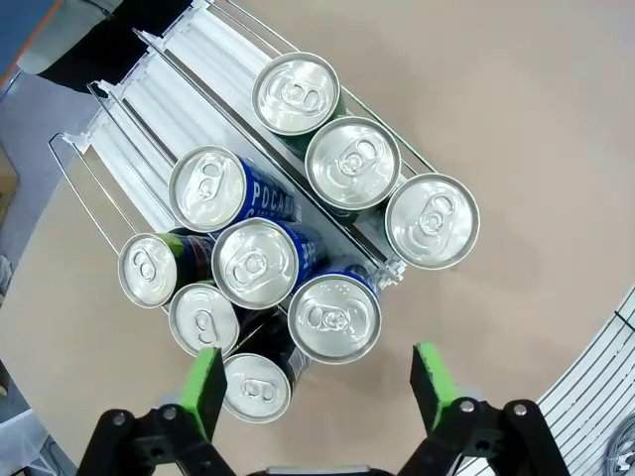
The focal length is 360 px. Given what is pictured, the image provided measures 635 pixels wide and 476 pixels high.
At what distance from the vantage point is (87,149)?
370mm

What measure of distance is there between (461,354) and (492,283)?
77 millimetres

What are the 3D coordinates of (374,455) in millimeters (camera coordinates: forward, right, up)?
(338, 60, -235)

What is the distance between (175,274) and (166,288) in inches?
0.49

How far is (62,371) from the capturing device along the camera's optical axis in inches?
15.51

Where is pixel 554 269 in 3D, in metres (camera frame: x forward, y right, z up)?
(0.307, 0.237, -0.029)

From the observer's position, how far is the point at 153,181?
0.351 m

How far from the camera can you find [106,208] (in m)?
0.369

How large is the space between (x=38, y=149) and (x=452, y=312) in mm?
2011

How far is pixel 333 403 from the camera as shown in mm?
341

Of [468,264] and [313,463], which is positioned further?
[313,463]

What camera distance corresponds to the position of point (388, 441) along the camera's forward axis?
1.100 ft

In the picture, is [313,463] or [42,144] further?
[42,144]

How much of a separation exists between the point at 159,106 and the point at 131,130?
0.143ft

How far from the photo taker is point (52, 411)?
1.325 ft

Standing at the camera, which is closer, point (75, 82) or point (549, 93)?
point (549, 93)

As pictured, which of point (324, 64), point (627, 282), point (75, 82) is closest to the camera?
point (324, 64)

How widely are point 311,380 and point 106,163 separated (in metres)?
0.334

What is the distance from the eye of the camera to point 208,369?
120mm

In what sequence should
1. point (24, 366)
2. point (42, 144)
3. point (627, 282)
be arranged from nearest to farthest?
point (627, 282)
point (24, 366)
point (42, 144)

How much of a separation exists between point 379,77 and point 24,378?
67.7 cm

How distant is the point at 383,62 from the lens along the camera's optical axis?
32.2cm

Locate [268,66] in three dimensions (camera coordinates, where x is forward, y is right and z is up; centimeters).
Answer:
(19.5, -3.1, 10.3)
